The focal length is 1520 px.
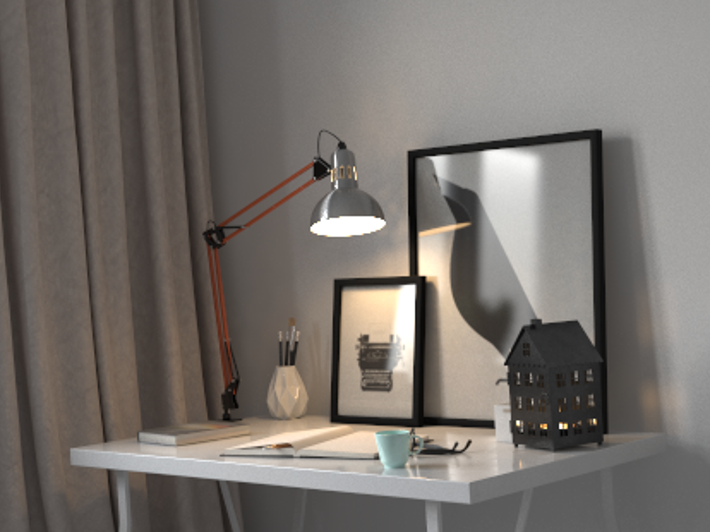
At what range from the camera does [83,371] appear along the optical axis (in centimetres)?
352

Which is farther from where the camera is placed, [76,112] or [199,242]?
[199,242]

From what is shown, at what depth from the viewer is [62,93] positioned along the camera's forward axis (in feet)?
11.5

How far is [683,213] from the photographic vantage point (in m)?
3.07

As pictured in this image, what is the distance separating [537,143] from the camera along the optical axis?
3.22 meters

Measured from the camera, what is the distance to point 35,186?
11.2 feet

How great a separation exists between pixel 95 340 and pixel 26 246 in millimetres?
309

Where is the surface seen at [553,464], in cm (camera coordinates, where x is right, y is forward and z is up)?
(35, 278, -36)

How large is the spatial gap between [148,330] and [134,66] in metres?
0.66

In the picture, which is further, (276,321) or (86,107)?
(276,321)

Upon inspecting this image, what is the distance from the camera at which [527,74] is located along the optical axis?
3.29 meters

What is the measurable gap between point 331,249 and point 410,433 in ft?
2.64

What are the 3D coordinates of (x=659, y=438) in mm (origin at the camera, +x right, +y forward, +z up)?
(596, 3059, -340)

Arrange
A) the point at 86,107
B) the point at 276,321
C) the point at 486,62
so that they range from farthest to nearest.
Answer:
the point at 276,321
the point at 86,107
the point at 486,62

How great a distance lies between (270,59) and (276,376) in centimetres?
79

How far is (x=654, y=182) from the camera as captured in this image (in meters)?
3.11

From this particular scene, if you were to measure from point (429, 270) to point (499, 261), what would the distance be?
191mm

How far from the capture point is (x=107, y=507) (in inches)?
140

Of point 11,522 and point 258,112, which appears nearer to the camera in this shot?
point 11,522

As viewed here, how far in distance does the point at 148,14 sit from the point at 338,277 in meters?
0.80

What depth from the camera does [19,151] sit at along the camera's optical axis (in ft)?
11.1

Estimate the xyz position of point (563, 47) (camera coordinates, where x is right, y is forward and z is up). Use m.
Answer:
(0.43, 3.23, 0.46)

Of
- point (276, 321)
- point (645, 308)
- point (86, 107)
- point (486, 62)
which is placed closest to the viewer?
point (645, 308)
